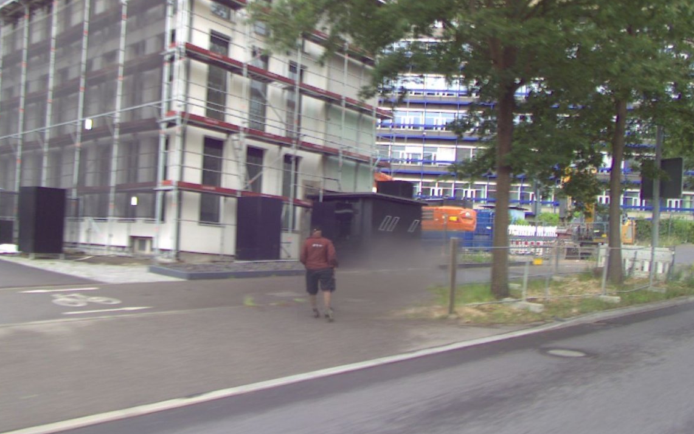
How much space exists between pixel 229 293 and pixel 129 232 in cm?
996

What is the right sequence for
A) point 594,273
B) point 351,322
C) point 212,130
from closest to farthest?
point 351,322
point 212,130
point 594,273

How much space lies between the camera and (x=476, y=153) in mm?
18967

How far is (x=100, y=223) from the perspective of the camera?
833 inches

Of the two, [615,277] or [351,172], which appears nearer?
[615,277]

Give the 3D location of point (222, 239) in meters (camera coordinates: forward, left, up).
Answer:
(19.69, 4.14, -0.71)

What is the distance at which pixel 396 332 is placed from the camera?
29.6ft

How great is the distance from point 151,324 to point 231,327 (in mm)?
1101

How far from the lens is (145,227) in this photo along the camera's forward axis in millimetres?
19468

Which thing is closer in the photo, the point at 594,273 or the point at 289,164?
the point at 594,273

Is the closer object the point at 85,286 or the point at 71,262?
the point at 85,286

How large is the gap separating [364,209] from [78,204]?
10203 millimetres

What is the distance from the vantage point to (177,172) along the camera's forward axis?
18.6 m

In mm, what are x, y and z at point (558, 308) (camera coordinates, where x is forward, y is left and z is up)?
(12025, -3864, -1662)

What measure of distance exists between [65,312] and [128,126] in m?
11.8

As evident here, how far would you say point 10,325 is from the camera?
278 inches

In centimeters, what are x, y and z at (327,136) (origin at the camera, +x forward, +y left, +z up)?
(2385, 81, 301)

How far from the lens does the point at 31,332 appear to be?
6841 millimetres

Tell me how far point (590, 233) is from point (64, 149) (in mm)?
32747

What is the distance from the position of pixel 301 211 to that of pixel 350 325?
46.7 feet

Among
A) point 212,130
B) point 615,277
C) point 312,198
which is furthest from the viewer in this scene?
point 312,198

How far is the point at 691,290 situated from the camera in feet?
57.3

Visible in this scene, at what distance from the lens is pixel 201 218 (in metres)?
19.3
